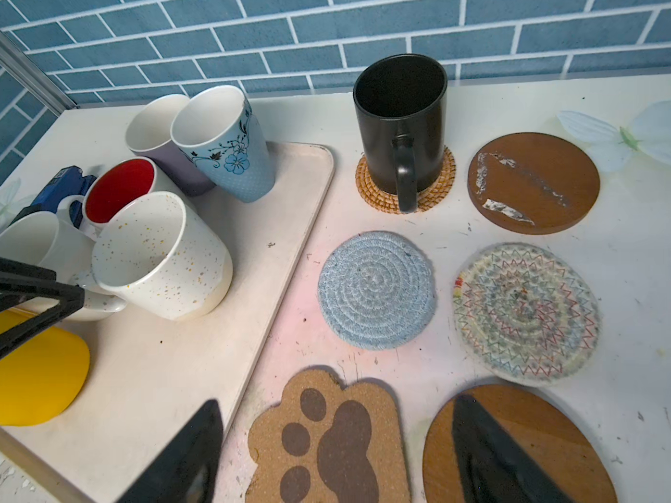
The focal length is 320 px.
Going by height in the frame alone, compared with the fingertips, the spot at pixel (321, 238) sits higher.
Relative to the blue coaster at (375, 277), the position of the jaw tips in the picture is lower.
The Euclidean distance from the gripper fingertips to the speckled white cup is 29.1 cm.
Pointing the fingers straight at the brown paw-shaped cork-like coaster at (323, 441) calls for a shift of 0.6 cm left and 16.1 cm down.
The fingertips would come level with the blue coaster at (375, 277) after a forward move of 18.9 cm.
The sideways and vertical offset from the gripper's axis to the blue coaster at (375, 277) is 4.2 cm right and 8.8 cm down.
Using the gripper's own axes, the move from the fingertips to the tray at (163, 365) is 16.1 cm left, 16.4 cm down and 16.3 cm forward.
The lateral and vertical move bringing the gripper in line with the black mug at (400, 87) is 7.0 cm right and 5.9 cm up.
